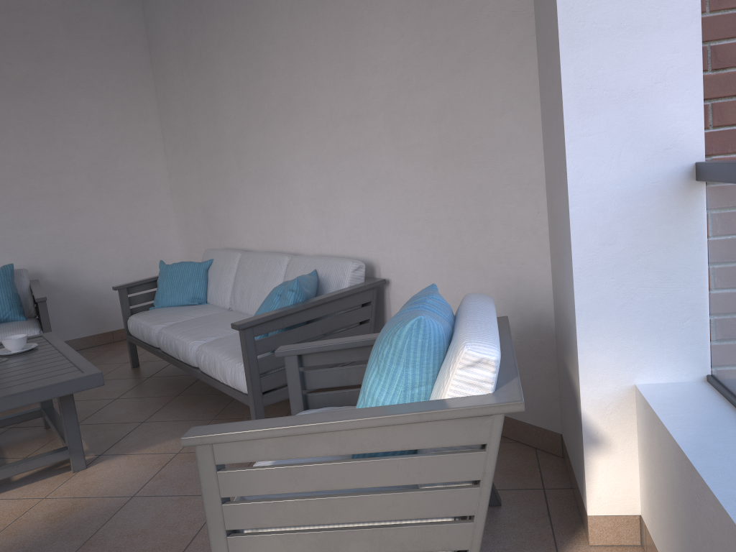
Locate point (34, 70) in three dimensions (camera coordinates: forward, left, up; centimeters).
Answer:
(499, 262, 161)

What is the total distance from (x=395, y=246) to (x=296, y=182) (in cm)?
98

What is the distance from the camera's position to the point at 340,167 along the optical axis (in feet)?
11.1

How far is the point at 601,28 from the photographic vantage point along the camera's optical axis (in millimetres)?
1663

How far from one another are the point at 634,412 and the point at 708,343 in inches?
11.0

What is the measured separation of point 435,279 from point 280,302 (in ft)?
2.43

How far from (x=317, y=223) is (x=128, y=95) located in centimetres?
274

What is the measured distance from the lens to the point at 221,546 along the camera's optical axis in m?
1.56

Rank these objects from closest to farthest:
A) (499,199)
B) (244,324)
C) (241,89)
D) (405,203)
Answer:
(499,199) → (244,324) → (405,203) → (241,89)

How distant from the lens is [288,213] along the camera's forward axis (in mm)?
3954

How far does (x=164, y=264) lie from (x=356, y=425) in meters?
3.46

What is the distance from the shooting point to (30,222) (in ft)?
16.6

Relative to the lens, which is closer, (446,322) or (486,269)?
(446,322)

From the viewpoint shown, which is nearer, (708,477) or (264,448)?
(708,477)

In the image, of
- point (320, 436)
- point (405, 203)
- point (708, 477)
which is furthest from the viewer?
point (405, 203)

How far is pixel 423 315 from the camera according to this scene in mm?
1543

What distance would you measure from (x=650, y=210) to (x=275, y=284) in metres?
2.38

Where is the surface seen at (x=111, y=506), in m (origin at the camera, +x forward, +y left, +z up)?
(2.50, 1.01, -0.90)

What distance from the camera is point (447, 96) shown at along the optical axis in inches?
104

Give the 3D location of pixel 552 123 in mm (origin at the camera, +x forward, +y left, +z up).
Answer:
(1972, -571, 473)

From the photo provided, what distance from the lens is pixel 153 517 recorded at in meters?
2.37

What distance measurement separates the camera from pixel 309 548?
152 centimetres

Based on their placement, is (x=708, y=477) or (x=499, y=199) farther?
(x=499, y=199)
